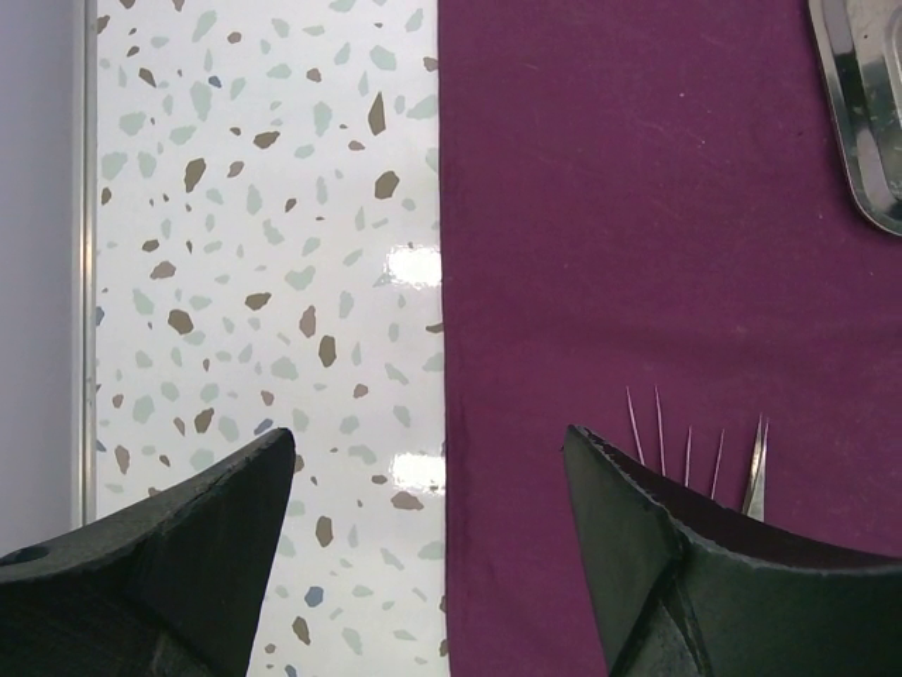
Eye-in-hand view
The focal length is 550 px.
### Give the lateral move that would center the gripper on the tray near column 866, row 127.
right: 8.8 inches

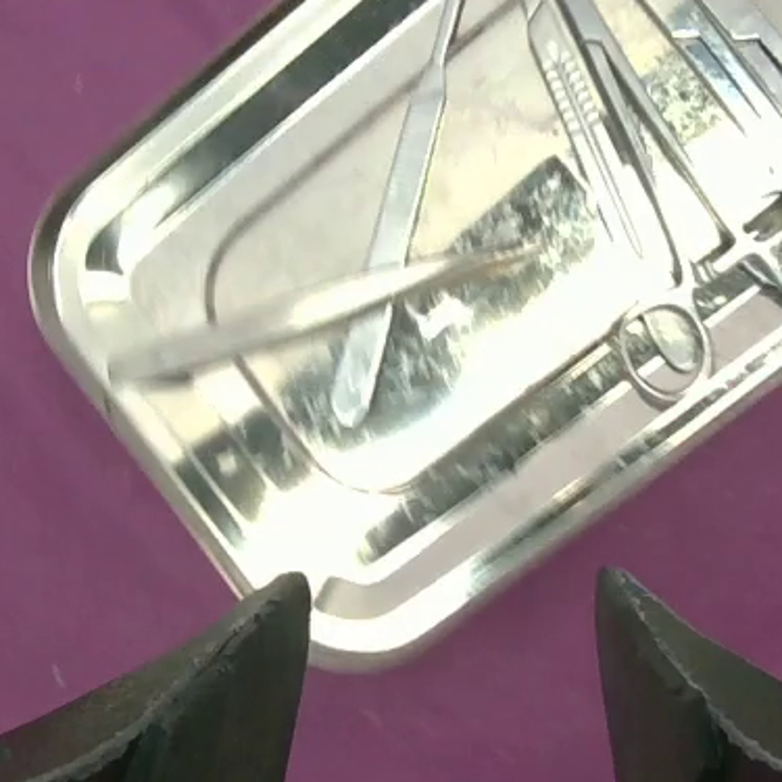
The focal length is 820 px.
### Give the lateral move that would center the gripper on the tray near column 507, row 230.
right: 0.4 inches

